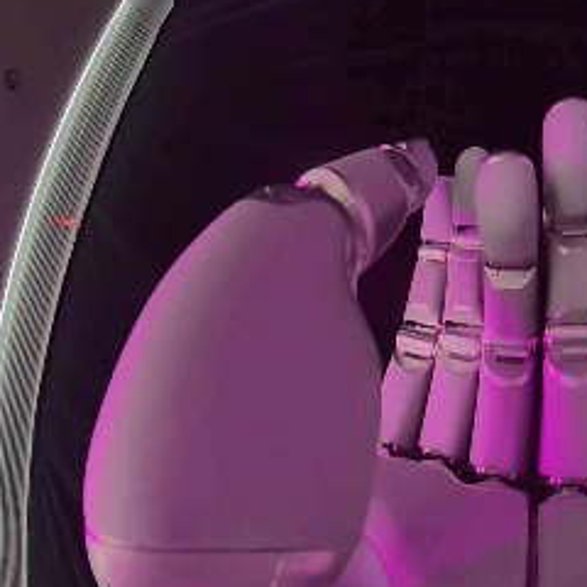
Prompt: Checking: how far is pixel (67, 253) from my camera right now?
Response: 1175 mm

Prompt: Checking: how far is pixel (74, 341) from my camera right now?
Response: 1103 mm

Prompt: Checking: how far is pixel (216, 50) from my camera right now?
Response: 1056 mm

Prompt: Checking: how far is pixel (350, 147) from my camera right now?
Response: 688 mm

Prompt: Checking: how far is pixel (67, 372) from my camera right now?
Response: 1096 mm

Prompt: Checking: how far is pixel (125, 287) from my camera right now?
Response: 993 mm

